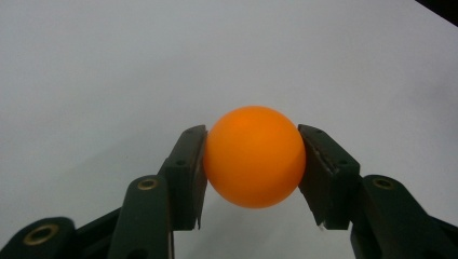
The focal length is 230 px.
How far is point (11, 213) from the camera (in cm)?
13.1
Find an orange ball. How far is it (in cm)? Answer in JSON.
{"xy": [255, 149], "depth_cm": 7.1}
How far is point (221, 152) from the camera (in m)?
0.08
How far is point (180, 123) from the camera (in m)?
0.18
